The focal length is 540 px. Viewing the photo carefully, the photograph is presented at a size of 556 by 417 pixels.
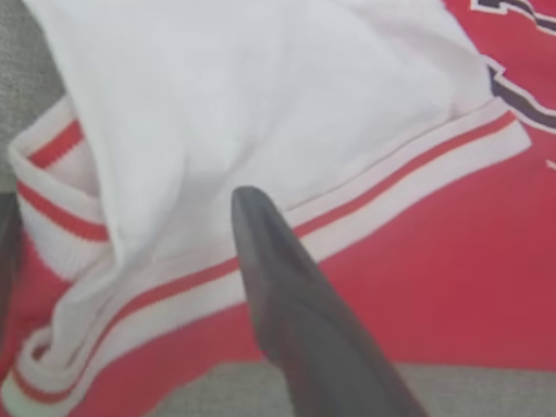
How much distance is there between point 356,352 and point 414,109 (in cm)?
9.3

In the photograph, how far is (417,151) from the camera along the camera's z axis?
0.162 meters

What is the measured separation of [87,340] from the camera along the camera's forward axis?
0.116 metres

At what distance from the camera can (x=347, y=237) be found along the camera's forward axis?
156mm

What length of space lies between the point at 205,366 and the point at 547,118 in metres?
0.144

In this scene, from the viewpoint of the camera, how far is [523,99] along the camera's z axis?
7.71 inches

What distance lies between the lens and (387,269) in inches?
6.57

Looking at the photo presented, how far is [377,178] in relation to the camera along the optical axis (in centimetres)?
15.7

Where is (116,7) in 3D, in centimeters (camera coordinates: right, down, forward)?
(-3.3, -4.2, 10.5)

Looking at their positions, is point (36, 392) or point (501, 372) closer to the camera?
point (36, 392)

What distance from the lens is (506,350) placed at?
0.197 meters

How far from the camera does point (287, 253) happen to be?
0.088m

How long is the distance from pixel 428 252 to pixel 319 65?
0.072 meters

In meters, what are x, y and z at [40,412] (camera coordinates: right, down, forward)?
(-0.054, 0.047, 0.118)

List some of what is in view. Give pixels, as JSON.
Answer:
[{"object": "striped cuff", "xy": [59, 211]}]

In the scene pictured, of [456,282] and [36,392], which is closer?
[36,392]
